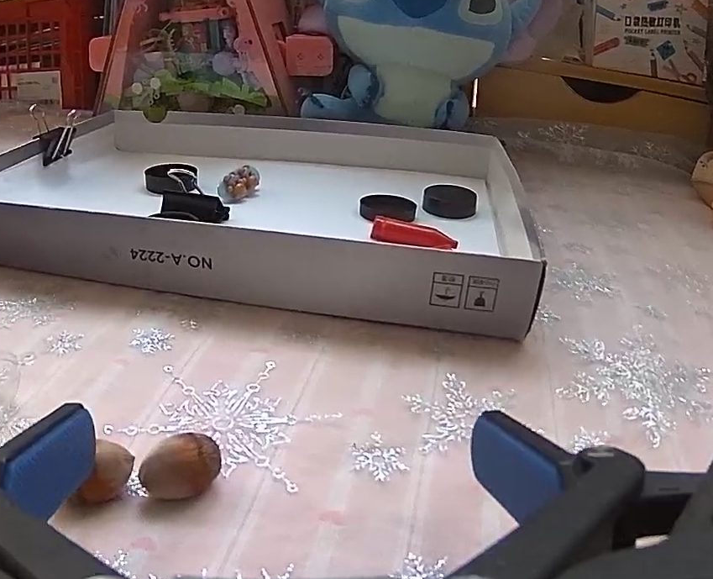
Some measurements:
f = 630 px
Question: From where this photo was taken, how far away is the point at (338, 383)? In cm, please. Digits only.
Answer: 21.9

Question: Checking: how far is the point at (52, 81) from my camera right now? In cm, please. Digits only.
Answer: 57.5

Question: Estimate the camera's range to the point at (600, 420). In cm, please. Digits only.
Answer: 20.7

Question: If you stretched a string from the point at (521, 405) straight to the point at (213, 276), how long would it be? In cm, please. Digits only.
Answer: 13.3

Question: depth of the point at (664, 410)
In cm, please. Digits only.
Answer: 21.2

